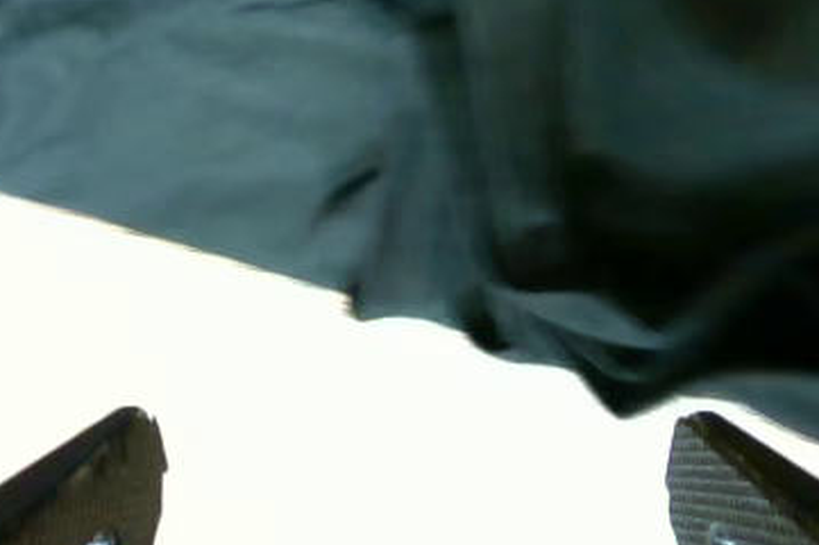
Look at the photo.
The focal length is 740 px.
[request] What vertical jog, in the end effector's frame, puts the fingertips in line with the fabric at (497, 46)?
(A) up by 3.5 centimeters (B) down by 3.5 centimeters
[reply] A
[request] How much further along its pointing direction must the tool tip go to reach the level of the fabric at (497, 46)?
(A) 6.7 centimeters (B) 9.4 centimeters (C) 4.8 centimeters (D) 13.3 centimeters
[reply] A
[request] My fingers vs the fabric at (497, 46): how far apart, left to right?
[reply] right by 1.6 centimeters
